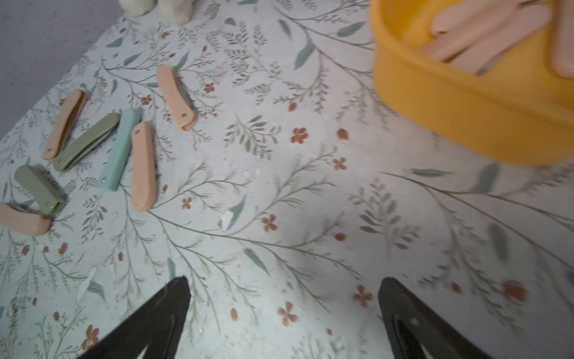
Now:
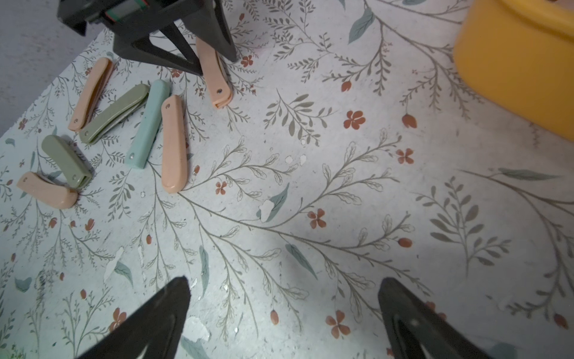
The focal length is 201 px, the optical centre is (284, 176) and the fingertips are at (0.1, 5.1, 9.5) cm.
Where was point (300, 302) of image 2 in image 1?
[256, 298]
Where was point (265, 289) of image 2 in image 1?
[225, 290]
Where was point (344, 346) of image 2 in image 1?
[293, 332]
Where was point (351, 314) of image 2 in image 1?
[298, 303]
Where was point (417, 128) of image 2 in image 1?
[348, 140]
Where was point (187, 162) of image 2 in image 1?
[156, 182]
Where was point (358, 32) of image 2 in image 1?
[301, 60]
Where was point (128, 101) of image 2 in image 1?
[101, 129]
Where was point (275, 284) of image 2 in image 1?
[234, 285]
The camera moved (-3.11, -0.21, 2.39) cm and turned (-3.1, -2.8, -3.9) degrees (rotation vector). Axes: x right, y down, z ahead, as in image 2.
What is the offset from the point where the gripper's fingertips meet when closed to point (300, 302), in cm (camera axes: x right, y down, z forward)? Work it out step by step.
Match in image 1: (256, 298)
Lens distortion: small
With the camera's turn undone = (256, 298) rotated by (3.1, 2.8, 3.9) degrees = (259, 281)
Disparity in x = 259 - 300 = -41 px
Pixels from centre = 259 - 284 = -25 px
Depth = (focal length * move right - pixels from centre * move ahead) / disparity = (201 * (-3.11) - (-25) * 2.39) / (-41) = (-625.11 - (-59.75)) / (-41) = -565.36 / (-41) = 13.8 cm
Right of the camera: about 1.1 cm
Down from the camera: about 8.1 cm
Offset = (right, down, depth) - fingertips = (1.1, 8.1, 13.8) - (0.1, 5.1, 9.5) = (1.0, 3.0, 4.3) cm
If I closed now, would that point be between the fingertips? no
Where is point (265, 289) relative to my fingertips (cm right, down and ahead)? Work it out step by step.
Match in image 1: (225, 290)
Lens distortion: small
With the camera's turn undone = (225, 290) rotated by (3.1, 2.8, 3.9) degrees = (230, 271)
Disparity in x = 230 - 265 = -35 px
Pixels from centre = 230 - 284 = -54 px
Depth = (focal length * move right - pixels from centre * move ahead) / disparity = (201 * (-3.11) - (-54) * 2.39) / (-35) = (-625.11 - (-129.06)) / (-35) = -496.05 / (-35) = 14.2 cm
Right of the camera: about -1.3 cm
Down from the camera: about 7.5 cm
Offset = (right, down, depth) - fingertips = (-1.3, 7.5, 14.2) - (0.1, 5.1, 9.5) = (-1.4, 2.4, 4.7) cm
If I closed now, would that point be between the fingertips? no
